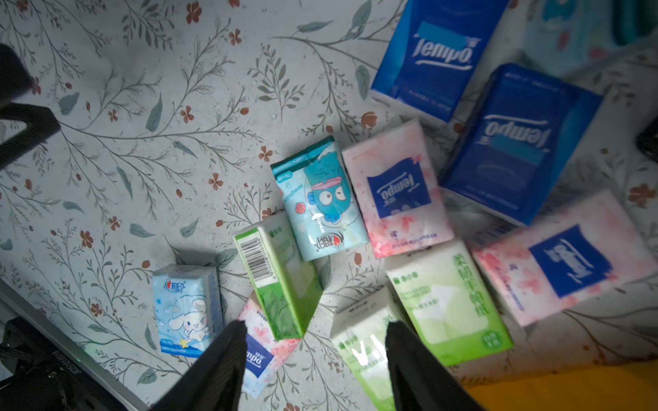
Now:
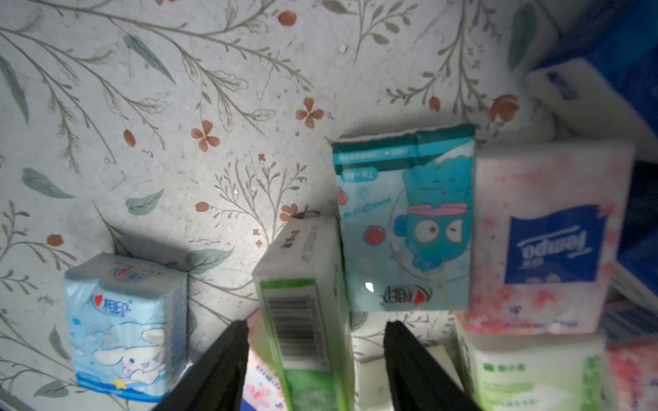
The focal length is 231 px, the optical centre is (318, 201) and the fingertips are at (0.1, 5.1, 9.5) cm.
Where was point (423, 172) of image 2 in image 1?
[313, 166]
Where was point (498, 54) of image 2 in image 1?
[354, 94]
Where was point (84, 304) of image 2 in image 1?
[162, 288]
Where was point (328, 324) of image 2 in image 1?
[270, 253]
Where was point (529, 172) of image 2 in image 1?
[367, 150]
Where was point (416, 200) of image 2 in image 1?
[314, 182]
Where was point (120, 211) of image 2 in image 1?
[177, 237]
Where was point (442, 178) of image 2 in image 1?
[323, 166]
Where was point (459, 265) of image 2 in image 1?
[350, 213]
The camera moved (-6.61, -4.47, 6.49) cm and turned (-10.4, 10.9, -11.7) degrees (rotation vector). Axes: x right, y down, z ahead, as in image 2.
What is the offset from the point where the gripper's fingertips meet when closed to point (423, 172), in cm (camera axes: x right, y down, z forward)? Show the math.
Match in image 1: (313, 166)
Lens distortion: small
Without the rotation = (313, 166) rotated by (10.4, -10.9, 11.7) degrees = (279, 115)
Disparity in x = 279 - 423 = -144 px
Pixels from centre = 279 - 318 = -39 px
Depth = (focal length × move right - pixels from centre × move ahead) / disparity = (231 × (-6.61) - (-39) × 6.49) / (-144) = (-1526.91 - (-253.11)) / (-144) = -1273.8 / (-144) = 8.8 cm
Right of the camera = (x - centre x) × depth / focal length = (423 - 318) × 8.8 / 231 = 4.0 cm
Down from the camera = (y - centre y) × depth / focal length = (172 - 201) × 8.8 / 231 = -1.1 cm
Offset = (right, down, depth) - fingertips = (4.0, -1.1, 8.8) - (0.1, 5.1, 9.5) = (3.9, -6.2, -0.7) cm
Between the fingers? no
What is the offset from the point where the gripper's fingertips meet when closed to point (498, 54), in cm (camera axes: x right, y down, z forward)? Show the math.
Match in image 1: (354, 94)
Lens distortion: small
Without the rotation = (354, 94) rotated by (10.4, -10.9, 11.7) degrees = (339, 47)
Disparity in x = 339 - 498 = -159 px
Pixels from centre = 339 - 318 = 21 px
Depth = (focal length × move right - pixels from centre × move ahead) / disparity = (231 × (-6.61) - 21 × 6.49) / (-159) = (-1526.91 - 136.29) / (-159) = -1663.2 / (-159) = 10.5 cm
Right of the camera ≈ 8.2 cm
Down from the camera ≈ -6.2 cm
Offset = (right, down, depth) - fingertips = (8.2, -6.2, 10.5) - (0.1, 5.1, 9.5) = (8.1, -11.3, 1.0) cm
Between the fingers? no
